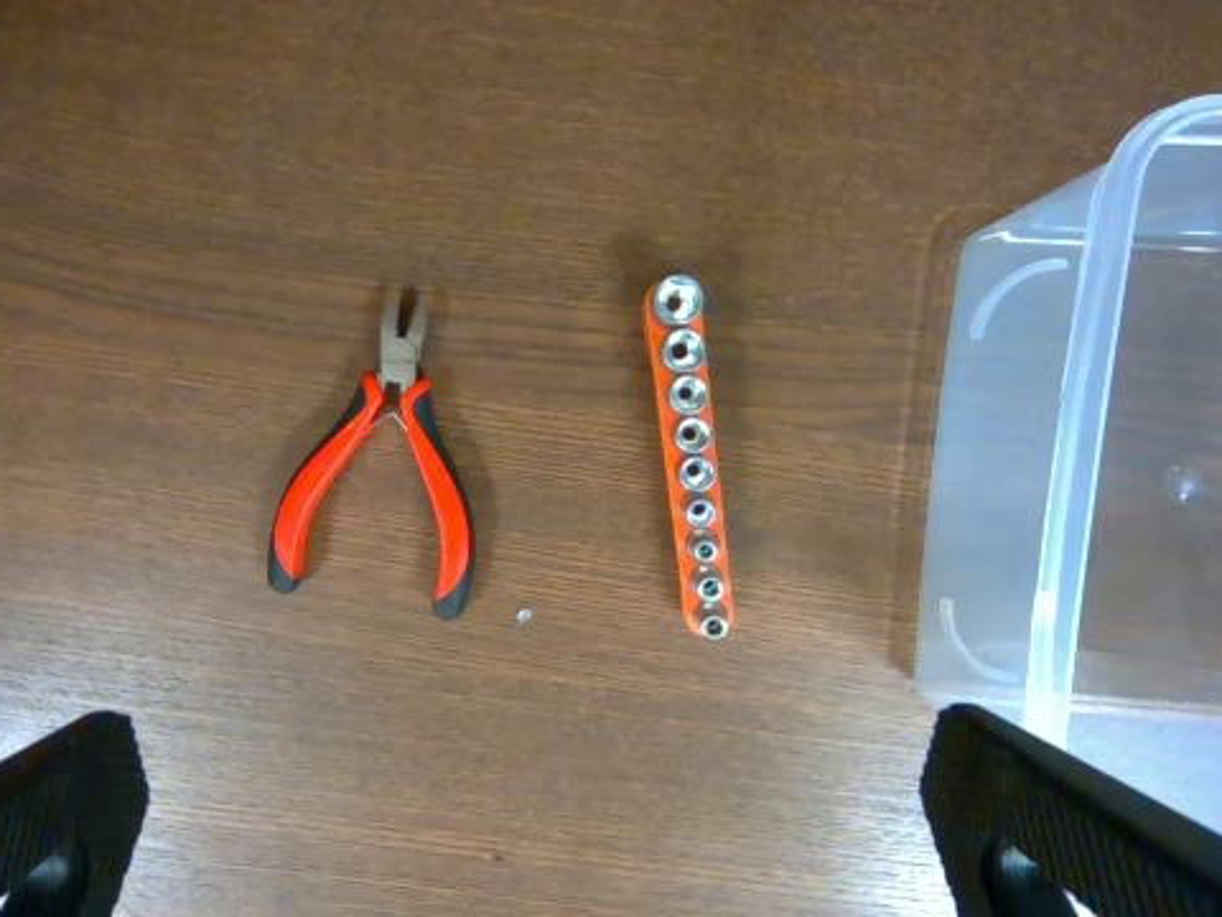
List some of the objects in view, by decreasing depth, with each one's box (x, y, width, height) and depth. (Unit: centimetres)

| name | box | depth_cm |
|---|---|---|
| red pliers | [267, 290, 209, 329] | 28.7 |
| orange socket set | [644, 275, 89, 364] | 26.8 |

